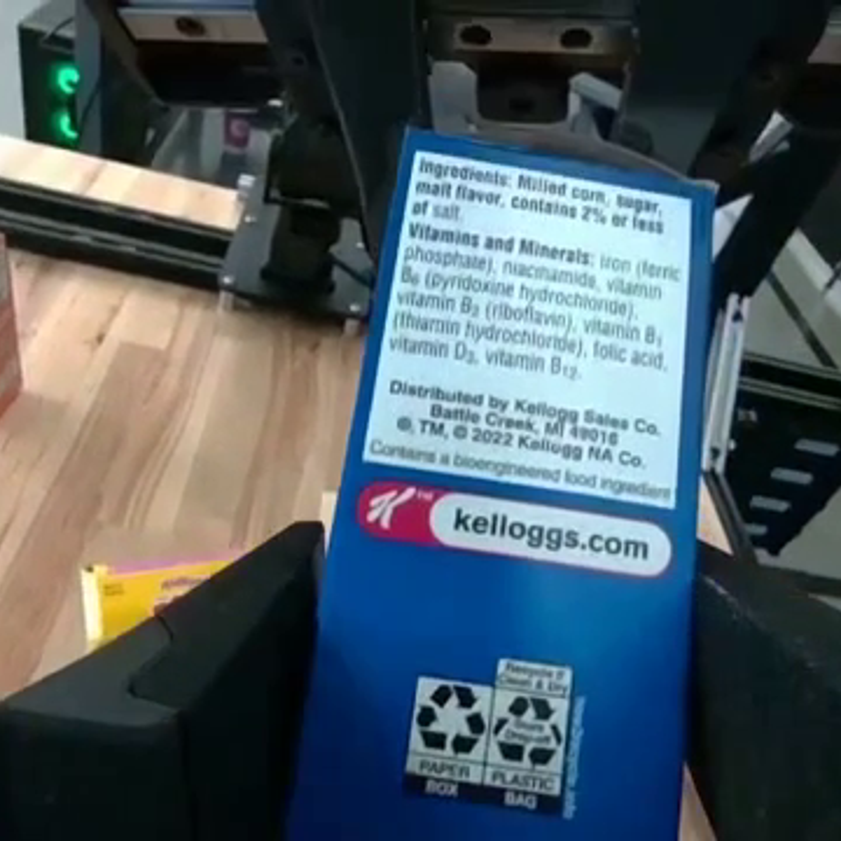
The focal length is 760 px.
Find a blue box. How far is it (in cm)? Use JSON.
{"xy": [496, 720], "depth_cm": 8.5}
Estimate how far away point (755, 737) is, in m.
0.07
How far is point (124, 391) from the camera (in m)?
0.54
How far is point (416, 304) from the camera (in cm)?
9.4
